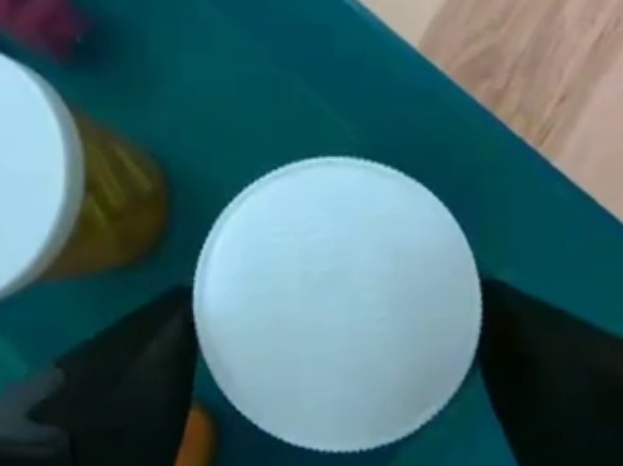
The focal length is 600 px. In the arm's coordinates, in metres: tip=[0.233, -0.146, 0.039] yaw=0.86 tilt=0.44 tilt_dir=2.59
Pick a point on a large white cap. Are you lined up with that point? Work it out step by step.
Large white cap: at (338, 301)
Spot straight below the gripper: (331, 308)
Offset right in the picture: about 0.001 m
Offset up in the picture: about 0.003 m
Picture right, in the arm's axes = (cos(yaw), sin(yaw)) = (cos(0.86), sin(0.86)) = (0.652, 0.758)
Picture up, in the arm's axes = (-sin(yaw), cos(yaw)) = (-0.758, 0.652)
Move = offset right * picture right + offset up * picture up = 0.001 * (0.652, 0.758) + 0.003 * (-0.758, 0.652) = (-0.002, 0.003) m
Goal = tip + move = (0.233, -0.146) + (-0.002, 0.003) = (0.231, -0.143) m
Distance to move = sqrt((-0.002)^2 + 0.003^2) = 0.004 m
Lined up (within 0.02 m)? 0.004 < 0.02, so yes
